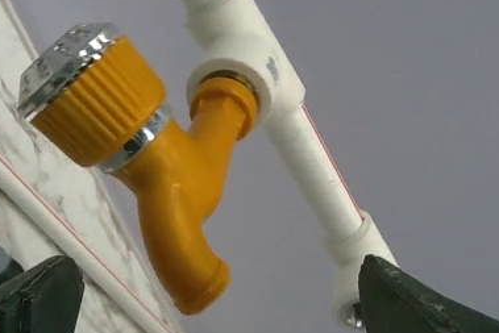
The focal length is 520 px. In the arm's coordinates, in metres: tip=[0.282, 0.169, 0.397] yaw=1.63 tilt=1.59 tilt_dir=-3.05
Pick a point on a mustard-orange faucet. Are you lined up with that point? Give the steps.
Mustard-orange faucet: pixel (94, 96)
Spot straight below the gripper: (191, 275)
Error right in the image ≈ -0.050 m
Error up in the image ≈ 0.027 m
Image right, in the arm's axes = (cos(yaw), sin(yaw)) = (cos(1.63), sin(1.63)) = (-0.059, 0.998)
Image up, in the arm's axes = (-sin(yaw), cos(yaw)) = (-0.998, -0.059)
Move = error right × image right + error up × image up = -0.050 × (-0.059, 0.998) + 0.027 × (-0.998, -0.059) = (-0.024, -0.051) m
New position = tip + move = (0.282, 0.169) + (-0.024, -0.051) = (0.258, 0.118) m
Length of the move = √((-0.024)² + (-0.051)²) = 0.056 m
Lined up (within 0.02 m)? 0.056 ≥ 0.02, so no
